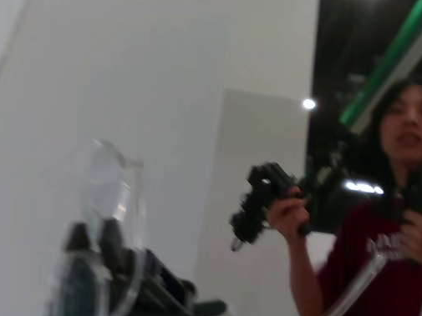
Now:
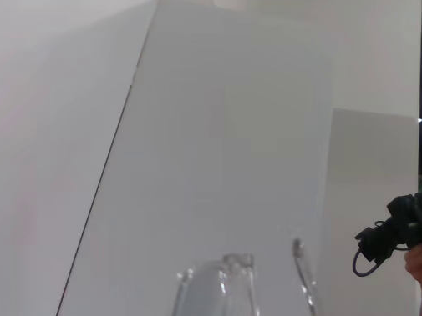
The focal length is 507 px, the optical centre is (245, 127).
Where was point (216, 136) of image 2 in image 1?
[100, 115]
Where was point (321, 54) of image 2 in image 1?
[215, 37]
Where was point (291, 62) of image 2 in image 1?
[184, 42]
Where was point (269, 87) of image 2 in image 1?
[160, 68]
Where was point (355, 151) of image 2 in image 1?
[248, 133]
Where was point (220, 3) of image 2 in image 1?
out of view
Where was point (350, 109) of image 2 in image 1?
[245, 92]
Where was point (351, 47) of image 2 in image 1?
[250, 30]
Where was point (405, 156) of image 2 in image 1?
[294, 140]
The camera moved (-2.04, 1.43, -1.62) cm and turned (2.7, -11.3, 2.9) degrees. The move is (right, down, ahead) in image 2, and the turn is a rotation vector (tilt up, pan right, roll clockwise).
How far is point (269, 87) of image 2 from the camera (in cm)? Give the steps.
In image 1: (160, 68)
Lens distortion: small
Corrected for the turn = (160, 68) rotated by (-2.7, 11.3, -2.9) degrees = (259, 95)
Shift in x = 259 - 269 = -10 px
Pixels from centre = 259 - 245 = 14 px
Depth = (focal length * move right - pixels from centre * move ahead) / shift = (507 * (-2.04) - 14 * (-1.62)) / (-10) = (-1034.28 - (-22.68)) / (-10) = -1011.6 / (-10) = 101.2 cm
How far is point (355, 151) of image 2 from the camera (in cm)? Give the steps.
In image 1: (248, 133)
Lens distortion: small
Corrected for the turn = (248, 133) rotated by (-2.7, 11.3, -2.9) degrees = (350, 155)
Shift in x = 350 - 355 = -5 px, too small to triangulate
Estimated depth ~ 205.7 cm
